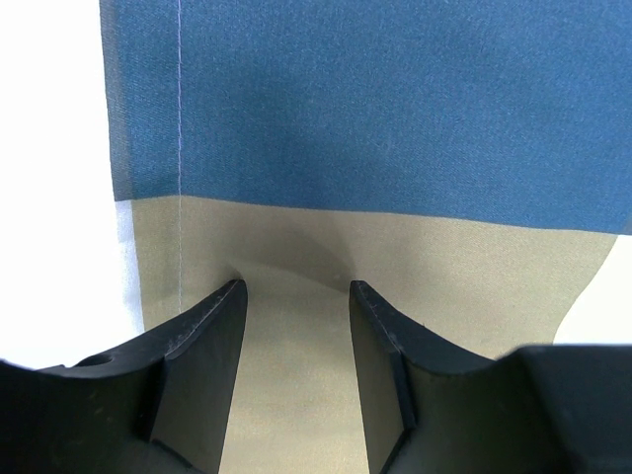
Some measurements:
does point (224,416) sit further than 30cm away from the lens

No.

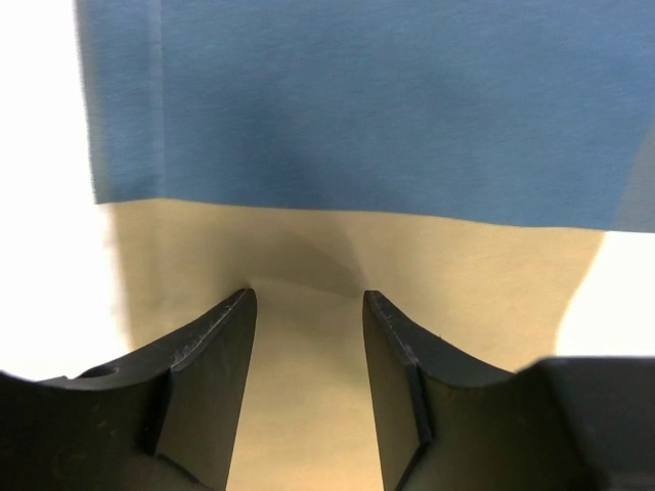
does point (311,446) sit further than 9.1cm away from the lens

Yes.

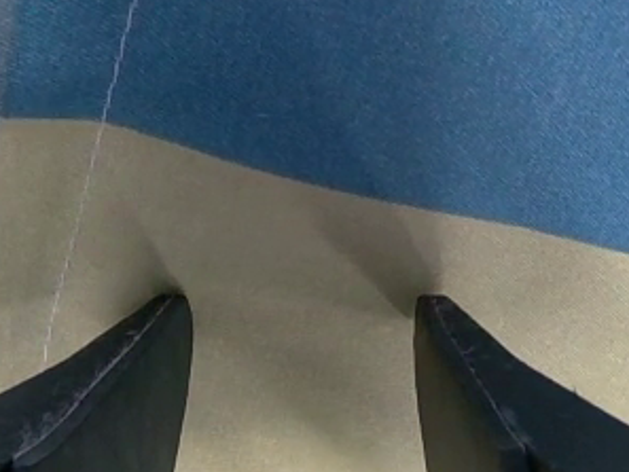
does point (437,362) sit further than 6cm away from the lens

Yes.

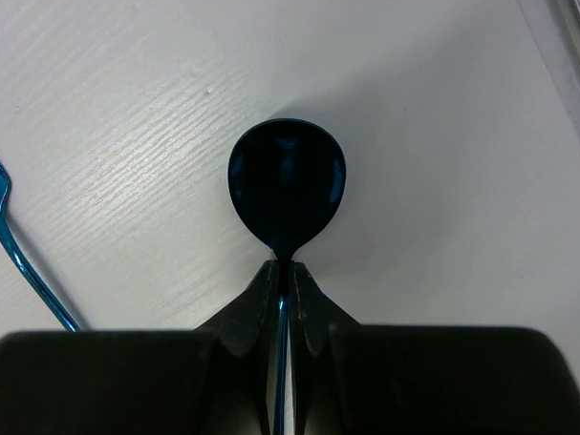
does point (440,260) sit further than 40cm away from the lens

No.

